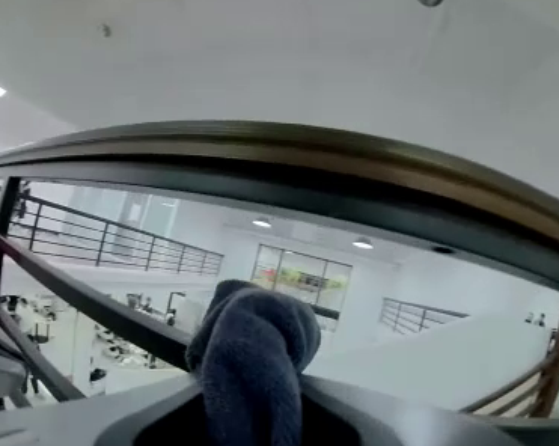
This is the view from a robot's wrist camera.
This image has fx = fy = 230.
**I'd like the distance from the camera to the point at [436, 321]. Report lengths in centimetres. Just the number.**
364.5

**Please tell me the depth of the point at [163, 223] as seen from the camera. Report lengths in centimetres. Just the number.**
550.4

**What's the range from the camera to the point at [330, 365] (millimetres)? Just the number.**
1421

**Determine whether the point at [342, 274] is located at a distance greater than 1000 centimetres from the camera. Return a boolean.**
false

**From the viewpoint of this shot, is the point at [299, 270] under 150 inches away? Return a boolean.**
false

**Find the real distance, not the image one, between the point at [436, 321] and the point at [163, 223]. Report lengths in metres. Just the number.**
6.541

